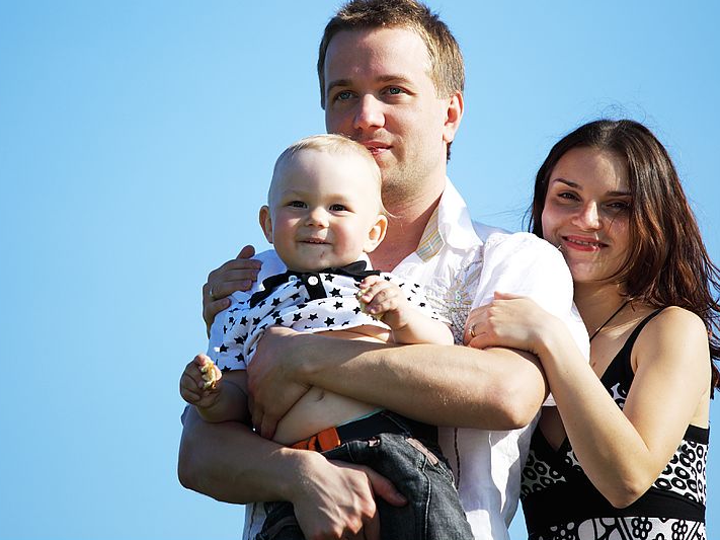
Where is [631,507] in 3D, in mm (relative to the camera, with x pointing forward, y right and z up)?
(8899, 1118, -976)

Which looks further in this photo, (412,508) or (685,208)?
(685,208)

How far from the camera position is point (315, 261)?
8.22 m

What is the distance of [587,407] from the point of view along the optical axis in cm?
794

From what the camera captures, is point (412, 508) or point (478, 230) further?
point (478, 230)

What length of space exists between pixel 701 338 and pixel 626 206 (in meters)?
0.84

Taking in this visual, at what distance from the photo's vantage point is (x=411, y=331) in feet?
25.7

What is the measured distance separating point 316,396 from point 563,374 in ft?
3.00

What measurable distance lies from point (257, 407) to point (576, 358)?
1.23m

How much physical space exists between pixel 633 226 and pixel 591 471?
1.80 metres

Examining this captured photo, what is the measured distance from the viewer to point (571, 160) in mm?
10008

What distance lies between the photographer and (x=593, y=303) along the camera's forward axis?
991 centimetres

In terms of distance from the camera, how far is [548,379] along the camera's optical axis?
8046 millimetres

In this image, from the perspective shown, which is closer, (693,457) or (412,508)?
(412,508)

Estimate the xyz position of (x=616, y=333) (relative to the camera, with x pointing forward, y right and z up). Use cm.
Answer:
(948, 112, -28)

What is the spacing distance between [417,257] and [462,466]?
4.70 ft

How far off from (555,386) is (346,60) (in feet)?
8.89

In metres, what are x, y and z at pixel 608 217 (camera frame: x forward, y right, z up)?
(9.77, 1.12, 0.24)

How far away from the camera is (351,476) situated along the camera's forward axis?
7465 millimetres

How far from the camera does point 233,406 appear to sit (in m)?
8.39

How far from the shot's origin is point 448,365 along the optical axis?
7635mm
